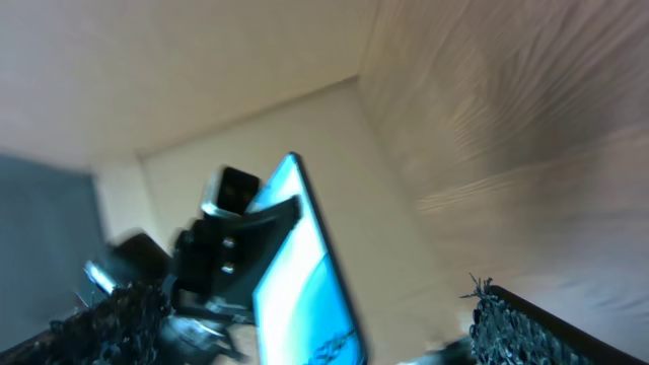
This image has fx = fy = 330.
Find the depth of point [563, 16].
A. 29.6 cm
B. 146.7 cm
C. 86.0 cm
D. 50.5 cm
A
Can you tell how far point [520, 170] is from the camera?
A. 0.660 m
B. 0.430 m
B
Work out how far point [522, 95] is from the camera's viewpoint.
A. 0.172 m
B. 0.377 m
B
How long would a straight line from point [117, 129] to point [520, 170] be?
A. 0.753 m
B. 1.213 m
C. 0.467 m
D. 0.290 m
A
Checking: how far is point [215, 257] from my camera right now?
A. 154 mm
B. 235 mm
B
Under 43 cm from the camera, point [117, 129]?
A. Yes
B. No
B
